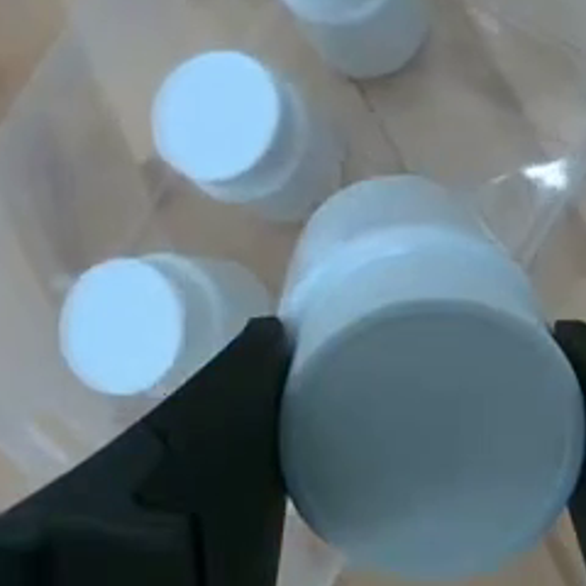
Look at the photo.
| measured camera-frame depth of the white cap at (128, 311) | 21 cm |
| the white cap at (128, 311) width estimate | 4 cm |
